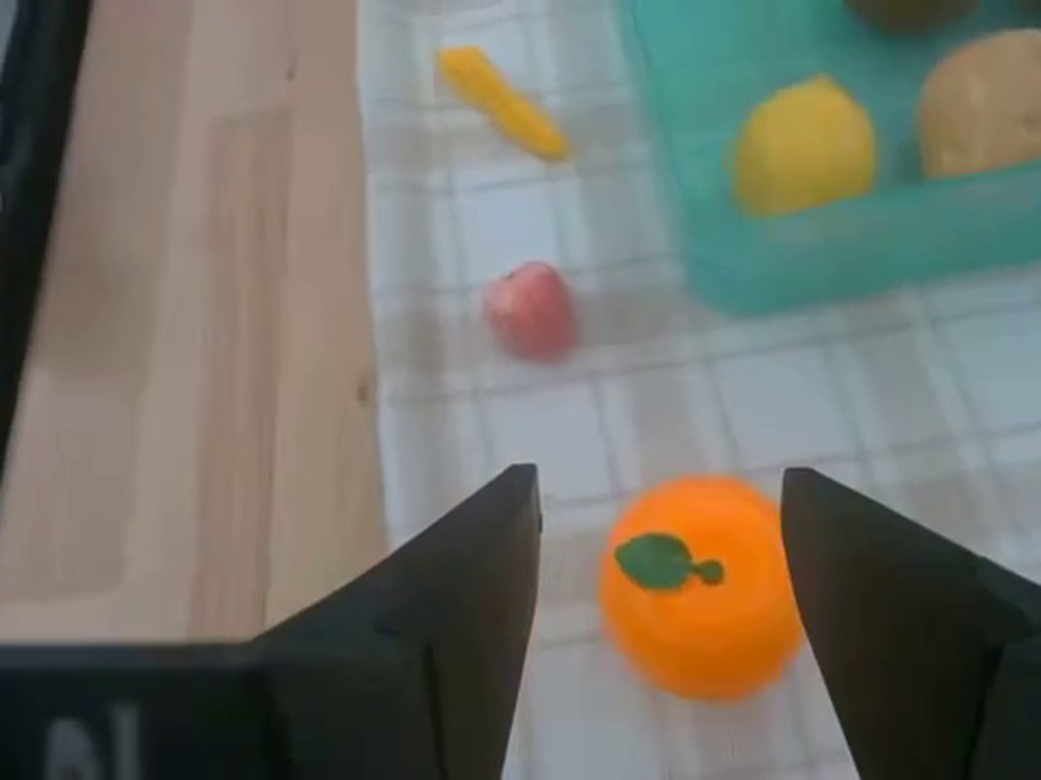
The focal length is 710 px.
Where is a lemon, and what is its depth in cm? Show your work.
Pixel: (807, 141)
Endpoints: (733, 162), (872, 127)
Size in the image = sqrt((872 - 733)^2 + (162 - 127)^2) = 143 px
Real size: about 4.1 cm
Distance = focal length * real size / size in the image = 710 * 4.1 / 143 = 20.4 cm
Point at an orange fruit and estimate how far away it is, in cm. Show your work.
Pixel: (701, 616)
Endpoints: (674, 482), (717, 699)
Size in the image = sqrt((717 - 674)^2 + (699 - 482)^2) = 221 px
Real size: about 5.0 cm
Distance = focal length * real size / size in the image = 710 * 5.0 / 221 = 16.1 cm
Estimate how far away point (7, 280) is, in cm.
24.8
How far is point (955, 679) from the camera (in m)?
0.067
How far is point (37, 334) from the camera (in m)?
0.251
